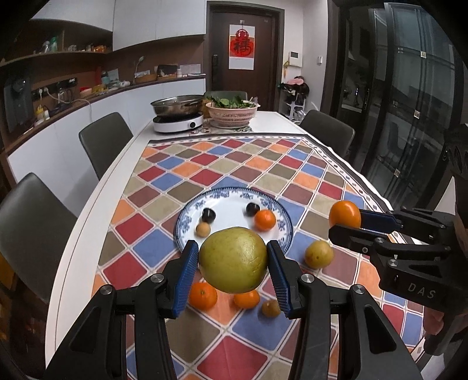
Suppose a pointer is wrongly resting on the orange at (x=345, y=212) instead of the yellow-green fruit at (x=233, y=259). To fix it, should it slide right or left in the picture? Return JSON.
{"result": "left"}
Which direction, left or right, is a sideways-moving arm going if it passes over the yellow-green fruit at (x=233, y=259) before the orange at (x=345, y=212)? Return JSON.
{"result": "right"}
